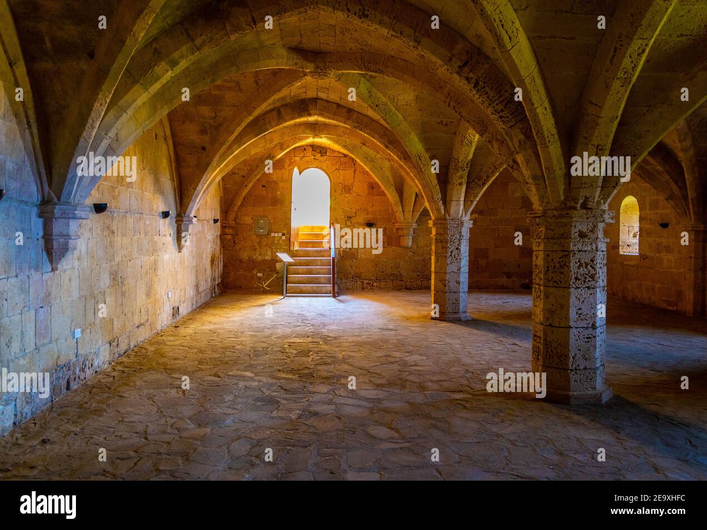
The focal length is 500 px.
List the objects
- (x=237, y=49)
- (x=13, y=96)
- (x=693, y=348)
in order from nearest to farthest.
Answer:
(x=13, y=96) → (x=237, y=49) → (x=693, y=348)

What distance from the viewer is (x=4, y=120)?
3761 mm

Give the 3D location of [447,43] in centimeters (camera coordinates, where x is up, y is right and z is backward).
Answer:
(203, 86, -457)

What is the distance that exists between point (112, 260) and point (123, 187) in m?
0.91

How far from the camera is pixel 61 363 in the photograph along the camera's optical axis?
4488 millimetres

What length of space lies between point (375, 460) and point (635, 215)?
35.1 feet

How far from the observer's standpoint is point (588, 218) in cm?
424

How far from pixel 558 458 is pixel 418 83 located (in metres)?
4.26

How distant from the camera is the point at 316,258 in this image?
43.1 feet

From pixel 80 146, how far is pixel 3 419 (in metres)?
2.25

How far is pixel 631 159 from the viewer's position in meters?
4.20

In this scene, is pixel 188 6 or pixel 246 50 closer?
pixel 188 6

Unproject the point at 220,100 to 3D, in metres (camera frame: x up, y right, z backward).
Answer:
(2.45, -1.99, -7.43)

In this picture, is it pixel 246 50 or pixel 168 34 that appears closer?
pixel 168 34

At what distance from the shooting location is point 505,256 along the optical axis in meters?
13.7

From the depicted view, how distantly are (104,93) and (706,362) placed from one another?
22.6 ft

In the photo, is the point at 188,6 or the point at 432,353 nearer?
the point at 188,6

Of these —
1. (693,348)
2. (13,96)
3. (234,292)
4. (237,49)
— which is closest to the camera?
(13,96)

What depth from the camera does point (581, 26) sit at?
12.4 ft

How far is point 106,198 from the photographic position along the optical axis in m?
5.51

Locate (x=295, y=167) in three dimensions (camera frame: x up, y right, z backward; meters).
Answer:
(2.55, -1.53, -13.06)

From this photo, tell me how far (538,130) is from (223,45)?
326 centimetres

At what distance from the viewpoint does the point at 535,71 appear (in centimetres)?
397
